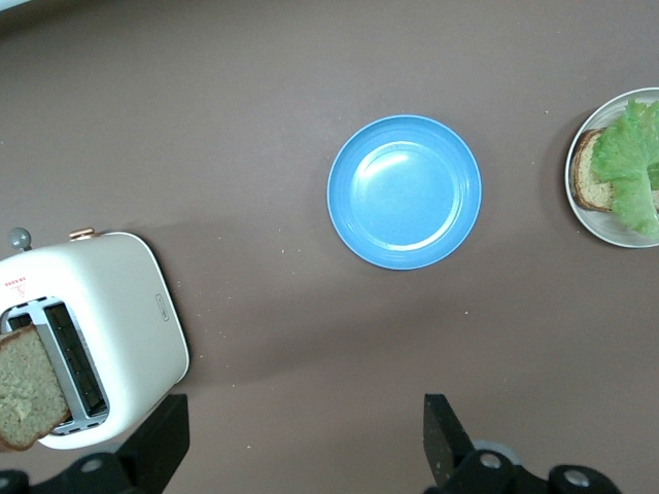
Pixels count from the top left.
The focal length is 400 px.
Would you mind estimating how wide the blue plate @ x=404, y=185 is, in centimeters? 19.9 cm or so.
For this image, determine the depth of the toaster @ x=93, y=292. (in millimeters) About 419 mm.
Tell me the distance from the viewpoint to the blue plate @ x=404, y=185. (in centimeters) Looks like 53.2 cm.
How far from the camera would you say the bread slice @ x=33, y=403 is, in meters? About 0.395 m.
